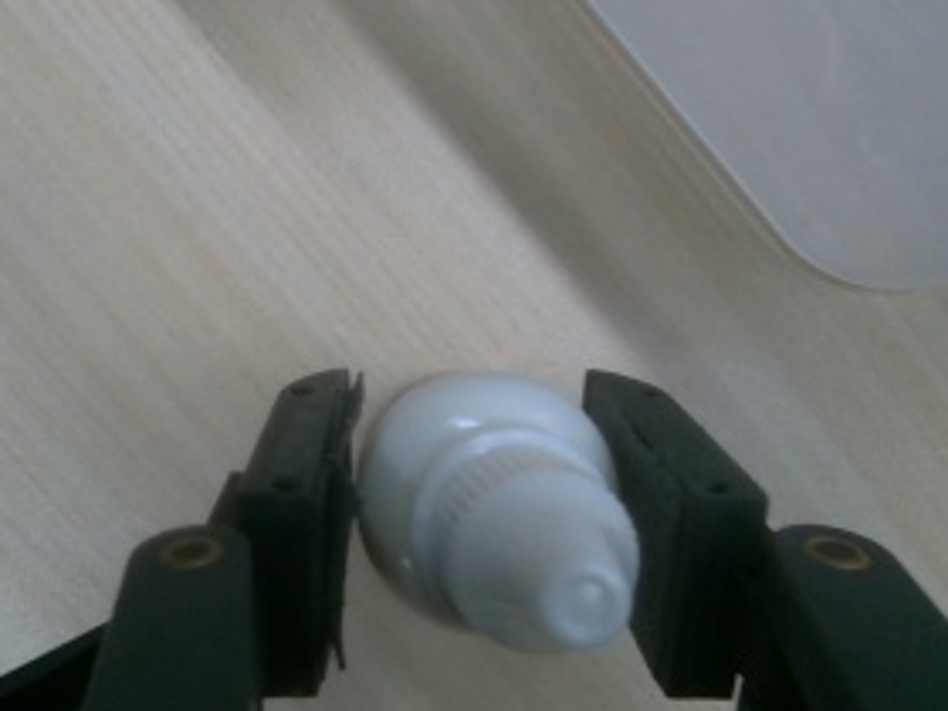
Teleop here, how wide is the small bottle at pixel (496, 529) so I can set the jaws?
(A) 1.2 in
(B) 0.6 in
A
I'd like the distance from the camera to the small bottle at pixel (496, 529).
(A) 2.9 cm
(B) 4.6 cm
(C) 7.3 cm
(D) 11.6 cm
C
